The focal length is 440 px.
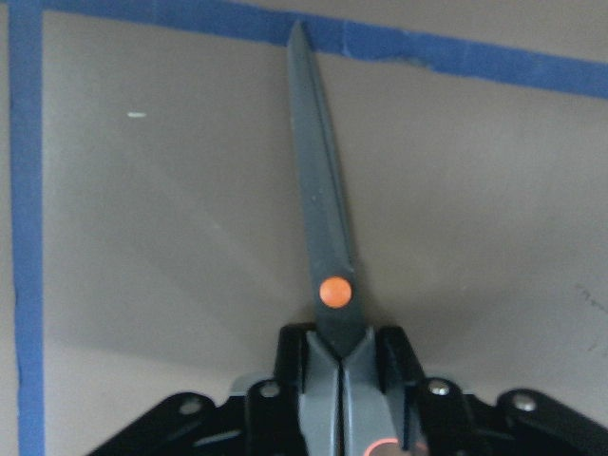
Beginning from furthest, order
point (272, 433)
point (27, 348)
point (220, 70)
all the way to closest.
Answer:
point (27, 348), point (220, 70), point (272, 433)

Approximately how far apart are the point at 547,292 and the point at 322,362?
0.080 metres

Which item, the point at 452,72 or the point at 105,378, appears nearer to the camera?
the point at 452,72

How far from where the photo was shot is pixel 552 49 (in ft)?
0.434

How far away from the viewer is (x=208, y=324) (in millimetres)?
151

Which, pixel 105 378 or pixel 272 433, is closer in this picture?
pixel 272 433

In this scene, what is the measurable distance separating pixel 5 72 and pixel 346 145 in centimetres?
10.7

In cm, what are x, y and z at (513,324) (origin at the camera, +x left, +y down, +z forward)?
(-7.0, 3.3, 15.1)

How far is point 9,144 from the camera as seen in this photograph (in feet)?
0.455

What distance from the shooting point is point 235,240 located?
0.145 metres

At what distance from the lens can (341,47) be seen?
0.132 metres

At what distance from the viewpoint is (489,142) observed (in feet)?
0.452

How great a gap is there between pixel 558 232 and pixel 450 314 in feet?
0.145

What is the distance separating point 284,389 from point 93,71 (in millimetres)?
110

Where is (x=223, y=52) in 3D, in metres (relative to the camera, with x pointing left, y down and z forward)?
(0.025, -0.053, 0.132)

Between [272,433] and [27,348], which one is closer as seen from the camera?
[272,433]

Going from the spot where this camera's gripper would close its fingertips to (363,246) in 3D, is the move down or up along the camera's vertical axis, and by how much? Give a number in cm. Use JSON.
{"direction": "up", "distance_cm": 5.2}

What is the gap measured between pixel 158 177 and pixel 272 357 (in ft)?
0.237

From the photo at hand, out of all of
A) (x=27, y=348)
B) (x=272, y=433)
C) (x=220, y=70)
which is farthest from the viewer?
(x=27, y=348)

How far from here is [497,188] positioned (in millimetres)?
141

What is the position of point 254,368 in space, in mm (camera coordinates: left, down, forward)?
(19, 50, 154)

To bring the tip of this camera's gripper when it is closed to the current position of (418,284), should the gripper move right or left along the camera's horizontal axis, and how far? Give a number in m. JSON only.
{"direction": "right", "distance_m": 0.025}

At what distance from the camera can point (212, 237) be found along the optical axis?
0.474ft

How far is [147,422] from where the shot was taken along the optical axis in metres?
0.101

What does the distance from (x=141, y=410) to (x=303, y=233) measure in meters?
0.088

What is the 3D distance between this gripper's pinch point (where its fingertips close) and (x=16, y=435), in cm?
12.1

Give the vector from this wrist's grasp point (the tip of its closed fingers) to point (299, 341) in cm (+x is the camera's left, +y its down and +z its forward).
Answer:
(1.5, -2.0, -1.2)
